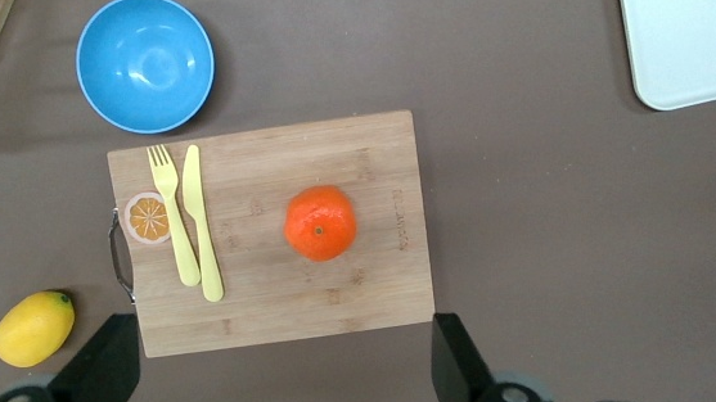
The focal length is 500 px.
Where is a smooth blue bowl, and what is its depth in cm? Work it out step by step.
Position in the image: (143, 50)
Edges: (95, 13), (194, 112)
Size in pixels = √((194 - 95)² + (112 - 13)²) = 140 px
Physical size ≈ 13.3 cm
Depth = focal length · physical size / size in pixels = 500 · 13.3 / 140 = 47.5 cm
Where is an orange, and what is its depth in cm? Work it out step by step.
Position in the image: (320, 221)
Edges: (309, 187), (329, 258)
Size in pixels = √((329 - 309)² + (258 - 187)²) = 74 px
Physical size ≈ 7.2 cm
Depth = focal length · physical size / size in pixels = 500 · 7.2 / 74 = 48.6 cm
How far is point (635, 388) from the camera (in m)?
0.572
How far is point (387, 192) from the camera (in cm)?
53.5
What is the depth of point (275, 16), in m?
0.529
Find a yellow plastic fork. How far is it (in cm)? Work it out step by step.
Position in the image: (166, 179)
Edges: (158, 146), (193, 285)
Size in pixels = √((193 - 158)² + (285 - 146)²) = 143 px
Physical size ≈ 15.6 cm
Depth = focal length · physical size / size in pixels = 500 · 15.6 / 143 = 54.5 cm
